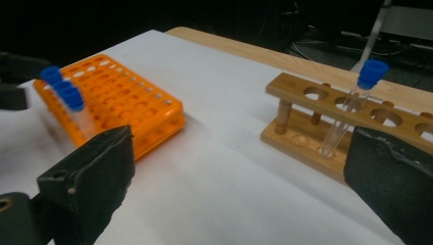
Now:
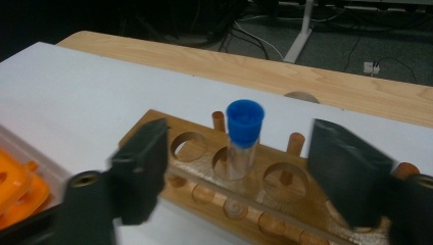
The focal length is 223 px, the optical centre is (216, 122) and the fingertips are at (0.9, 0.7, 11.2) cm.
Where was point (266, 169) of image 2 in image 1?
[371, 110]
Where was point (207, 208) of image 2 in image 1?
[304, 150]
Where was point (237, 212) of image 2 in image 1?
[327, 155]
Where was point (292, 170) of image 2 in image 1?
[386, 116]
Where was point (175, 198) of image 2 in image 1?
[278, 141]
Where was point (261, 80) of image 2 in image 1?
[337, 83]
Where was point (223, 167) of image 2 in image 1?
[341, 106]
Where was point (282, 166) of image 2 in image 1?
[379, 112]
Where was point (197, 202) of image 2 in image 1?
[296, 145]
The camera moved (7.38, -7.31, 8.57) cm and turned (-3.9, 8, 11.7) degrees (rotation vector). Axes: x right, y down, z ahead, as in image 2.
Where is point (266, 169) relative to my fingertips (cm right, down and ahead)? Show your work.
In image 1: (371, 110)
Lens distortion: small
Corrected for the turn = (371, 110) rotated by (3.9, -8, -11.7) degrees = (324, 70)
Shift in y = 70 - 169 = -99 px
Pixels from centre = 70 - 122 = -52 px
Depth = (focal length * move down - pixels from centre * move ahead) / shift = (223 * (-7.31) - (-52) * 8.57) / (-99) = (-1630.13 - (-445.64)) / (-99) = -1184.49 / (-99) = 12.0 cm
Right of the camera = (x - centre x) * depth / focal length = (266 - 216) * 12.0 / 223 = 2.7 cm
Down from the camera = (y - centre y) * depth / focal length = (169 - 122) * 12.0 / 223 = 2.5 cm
From the fingertips = (right, down, depth) - fingertips = (2.7, 2.5, 12.0) - (0.9, 0.7, 11.2) = (1.8, 1.8, 0.8) cm
Would closing now pinch that exact spot? no
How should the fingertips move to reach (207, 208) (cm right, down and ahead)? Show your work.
In image 1: (304, 150)
Lens distortion: small
Corrected for the turn = (304, 150) rotated by (3.9, -8, -11.7) degrees = (272, 119)
Shift in y = 119 - 208 = -89 px
Pixels from centre = 119 - 122 = -3 px
Depth = (focal length * move down - pixels from centre * move ahead) / shift = (223 * (-7.31) - (-3) * 8.57) / (-89) = (-1630.13 - (-25.71)) / (-89) = -1604.42 / (-89) = 18.0 cm
Right of the camera = (x - centre x) * depth / focal length = (207 - 216) * 18.0 / 223 = -0.7 cm
Down from the camera = (y - centre y) * depth / focal length = (208 - 122) * 18.0 / 223 = 6.9 cm
From the fingertips = (right, down, depth) - fingertips = (-0.7, 6.9, 18.0) - (0.9, 0.7, 11.2) = (-1.6, 6.2, 6.8) cm
Would closing now pinch that exact spot? no
